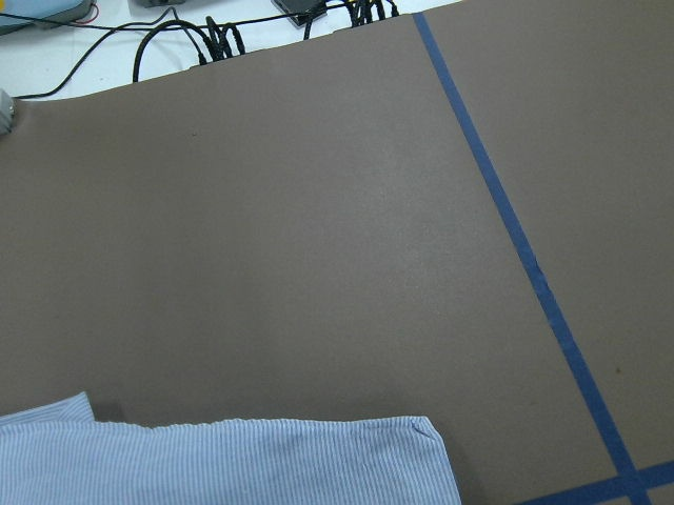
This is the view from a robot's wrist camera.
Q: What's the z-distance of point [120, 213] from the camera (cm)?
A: 37.6 cm
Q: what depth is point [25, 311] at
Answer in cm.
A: 34.4 cm
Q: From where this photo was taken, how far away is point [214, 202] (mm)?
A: 372 mm
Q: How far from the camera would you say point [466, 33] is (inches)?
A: 16.8 in
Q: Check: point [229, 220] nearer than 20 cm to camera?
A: no
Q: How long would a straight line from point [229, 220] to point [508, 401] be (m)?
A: 0.226 m
